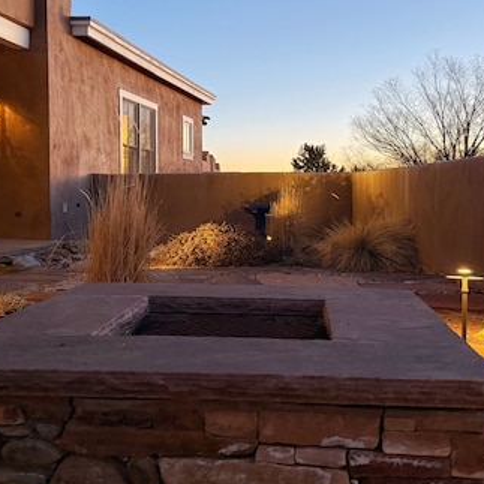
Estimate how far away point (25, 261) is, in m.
7.250
